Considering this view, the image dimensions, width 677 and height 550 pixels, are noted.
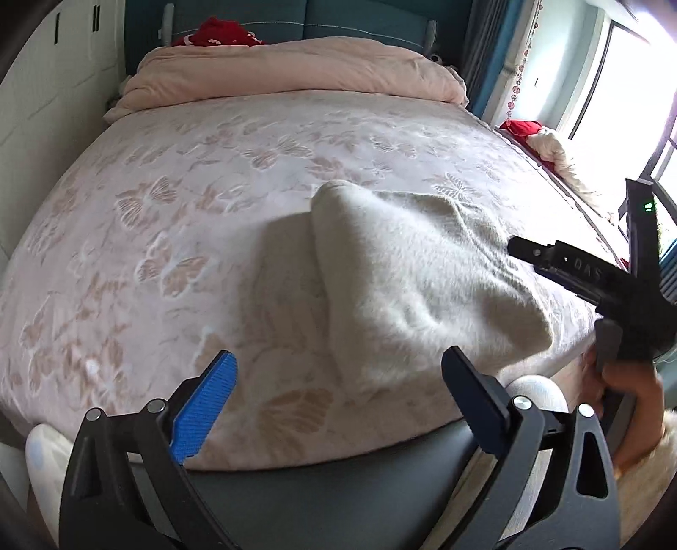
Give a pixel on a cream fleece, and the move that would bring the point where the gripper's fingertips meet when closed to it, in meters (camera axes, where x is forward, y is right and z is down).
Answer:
(405, 270), offset (0.114, 0.066, -0.039)

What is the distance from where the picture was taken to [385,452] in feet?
0.71

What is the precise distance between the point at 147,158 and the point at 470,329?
0.66 meters

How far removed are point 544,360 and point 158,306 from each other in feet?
1.69

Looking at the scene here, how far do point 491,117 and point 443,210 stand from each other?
201.7cm

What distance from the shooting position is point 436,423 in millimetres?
231

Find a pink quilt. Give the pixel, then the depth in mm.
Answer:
[292,67], 766 mm

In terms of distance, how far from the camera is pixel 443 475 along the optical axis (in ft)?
0.65

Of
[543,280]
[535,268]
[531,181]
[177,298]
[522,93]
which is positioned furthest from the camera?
[522,93]

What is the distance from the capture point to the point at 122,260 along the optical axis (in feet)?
0.83

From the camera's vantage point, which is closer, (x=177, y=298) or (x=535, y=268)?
(x=535, y=268)

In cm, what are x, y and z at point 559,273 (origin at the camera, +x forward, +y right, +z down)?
(15.7, 18.3, -0.1)

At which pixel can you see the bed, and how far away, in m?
(191, 203), 0.337 m

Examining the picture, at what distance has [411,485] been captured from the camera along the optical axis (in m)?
0.19

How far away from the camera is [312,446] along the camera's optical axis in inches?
7.80

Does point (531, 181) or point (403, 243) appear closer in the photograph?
point (403, 243)

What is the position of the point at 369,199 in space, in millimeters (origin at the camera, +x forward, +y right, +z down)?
(313, 40, -95)

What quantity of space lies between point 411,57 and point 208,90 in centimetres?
116.7

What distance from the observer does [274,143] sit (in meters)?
0.49

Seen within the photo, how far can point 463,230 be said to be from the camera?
307mm
